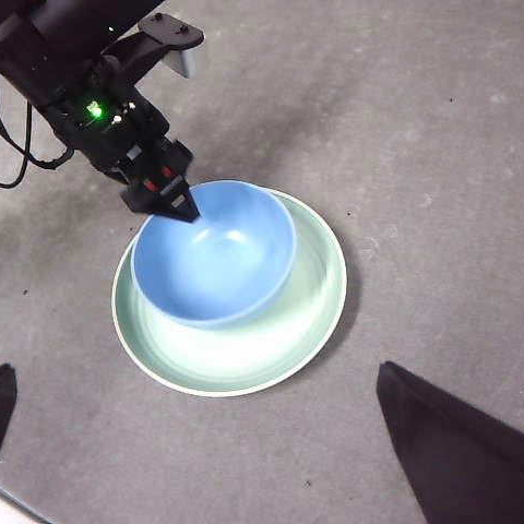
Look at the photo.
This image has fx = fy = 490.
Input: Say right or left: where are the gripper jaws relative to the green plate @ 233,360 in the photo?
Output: Left
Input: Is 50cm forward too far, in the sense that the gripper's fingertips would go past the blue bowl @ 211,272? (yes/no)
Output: Yes
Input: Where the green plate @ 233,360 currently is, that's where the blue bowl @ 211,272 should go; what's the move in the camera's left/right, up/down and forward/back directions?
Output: Right by 1.7cm; down by 7.1cm; back by 4.5cm
